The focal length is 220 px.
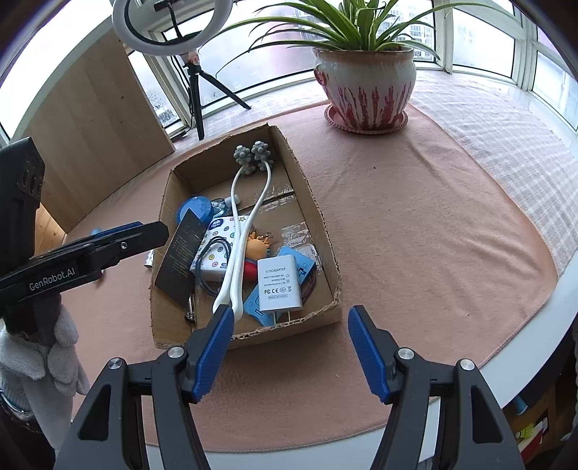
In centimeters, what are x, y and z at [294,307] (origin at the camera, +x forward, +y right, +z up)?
(17.7, 0.4, -4.6)

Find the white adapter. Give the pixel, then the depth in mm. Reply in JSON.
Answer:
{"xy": [278, 283], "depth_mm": 186}

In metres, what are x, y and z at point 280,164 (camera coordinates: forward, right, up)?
(0.310, -0.015, 0.127)

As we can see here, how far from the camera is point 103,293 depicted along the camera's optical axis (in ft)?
0.968

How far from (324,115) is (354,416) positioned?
439 millimetres

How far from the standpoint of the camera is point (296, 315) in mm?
201

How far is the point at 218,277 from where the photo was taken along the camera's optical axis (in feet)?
0.723

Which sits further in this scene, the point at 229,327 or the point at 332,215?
the point at 332,215

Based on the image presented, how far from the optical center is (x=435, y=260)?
19.8 centimetres

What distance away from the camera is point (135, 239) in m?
0.123

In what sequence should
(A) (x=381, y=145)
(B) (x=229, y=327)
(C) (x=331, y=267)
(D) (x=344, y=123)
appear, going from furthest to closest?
(D) (x=344, y=123) > (A) (x=381, y=145) > (C) (x=331, y=267) > (B) (x=229, y=327)

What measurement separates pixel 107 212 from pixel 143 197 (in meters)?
0.175

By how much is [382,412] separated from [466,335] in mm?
108

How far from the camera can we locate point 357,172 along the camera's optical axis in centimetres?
27.9

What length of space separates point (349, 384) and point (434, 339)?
8.9 centimetres

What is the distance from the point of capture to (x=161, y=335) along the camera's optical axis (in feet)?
0.556

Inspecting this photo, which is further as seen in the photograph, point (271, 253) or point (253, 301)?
point (271, 253)

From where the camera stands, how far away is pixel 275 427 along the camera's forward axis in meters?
0.158
